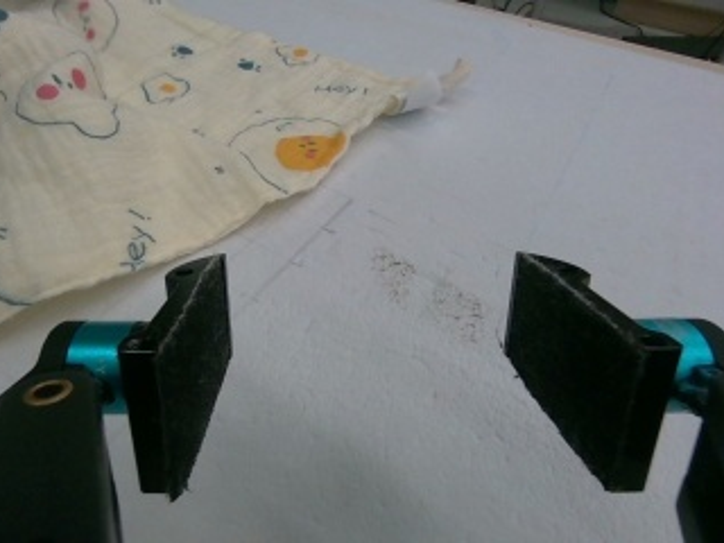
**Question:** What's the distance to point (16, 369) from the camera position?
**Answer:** Around 0.150 metres

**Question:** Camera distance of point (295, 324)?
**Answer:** Around 0.173 metres

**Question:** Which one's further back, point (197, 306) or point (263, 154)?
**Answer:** Point (263, 154)

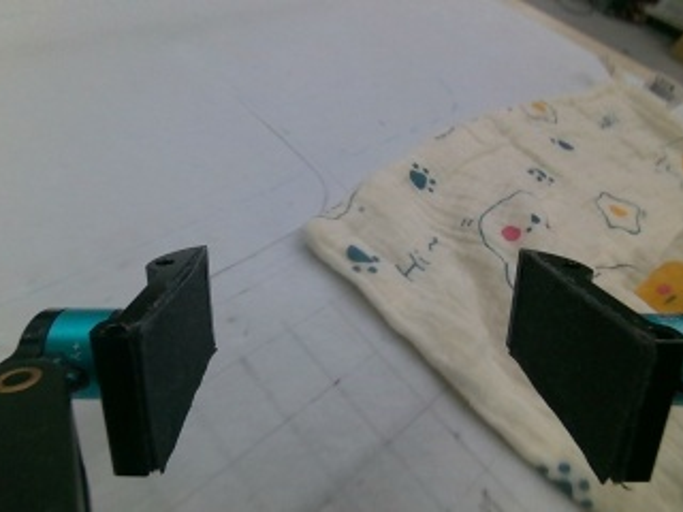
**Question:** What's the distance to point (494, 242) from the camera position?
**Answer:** Around 0.213 metres

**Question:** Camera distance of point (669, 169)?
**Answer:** Around 0.299 metres

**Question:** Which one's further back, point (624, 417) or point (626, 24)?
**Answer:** Point (626, 24)

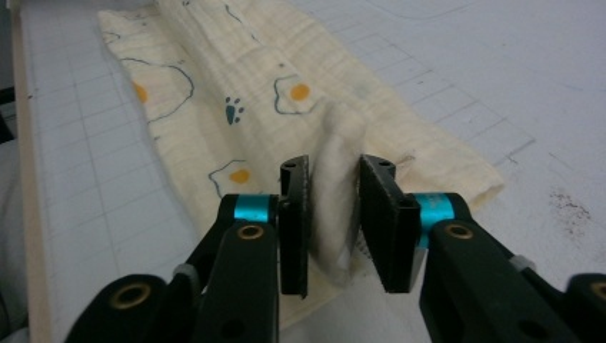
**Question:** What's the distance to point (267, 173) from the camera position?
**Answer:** Around 0.132 metres

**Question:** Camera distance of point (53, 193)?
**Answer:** Around 0.153 metres

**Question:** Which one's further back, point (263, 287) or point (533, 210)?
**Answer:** Point (533, 210)

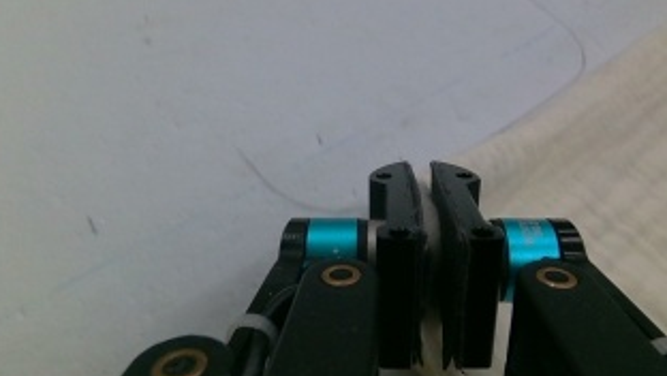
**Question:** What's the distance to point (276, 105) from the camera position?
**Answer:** Around 0.153 metres

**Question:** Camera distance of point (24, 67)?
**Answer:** Around 0.155 metres

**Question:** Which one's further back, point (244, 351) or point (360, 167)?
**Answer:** Point (360, 167)

